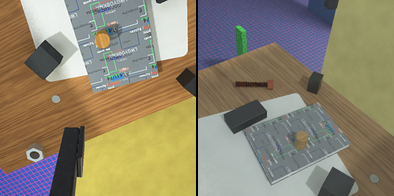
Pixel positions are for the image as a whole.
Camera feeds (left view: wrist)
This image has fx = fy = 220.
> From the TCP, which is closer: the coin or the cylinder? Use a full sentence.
Among the coin and the cylinder, the end effector's fingertips are closer to the cylinder.
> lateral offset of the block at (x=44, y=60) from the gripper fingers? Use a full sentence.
Centering the tool tip on the block at (x=44, y=60) calls for a sideways translation of 12.5 centimeters to the left.
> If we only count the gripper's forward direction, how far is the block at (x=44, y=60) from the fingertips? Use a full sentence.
Counting only the direction the gripper points, the block at (x=44, y=60) is ahead of the jaw tips by 29.1 centimeters.
